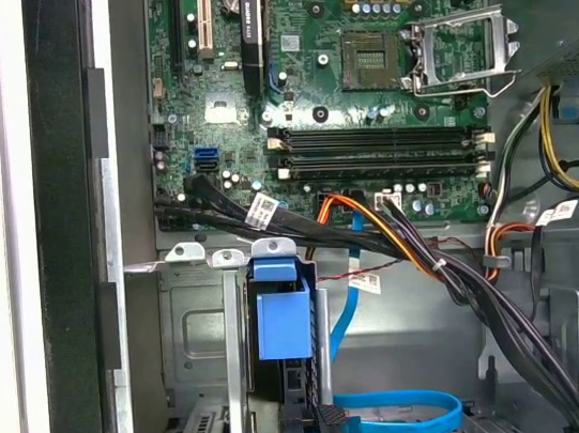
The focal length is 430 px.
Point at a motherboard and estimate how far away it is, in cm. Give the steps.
Location: (286, 101)
Edge pixels: (150, 111), (486, 111)
Size in pixels = 486 - 150 = 336 px
Physical size ≈ 24.6 cm
Distance = focal length * physical size / size in pixels = 430 * 24.6 / 336 = 31.5 cm
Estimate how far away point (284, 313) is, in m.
0.169
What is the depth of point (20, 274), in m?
0.319
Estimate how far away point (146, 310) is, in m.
0.278
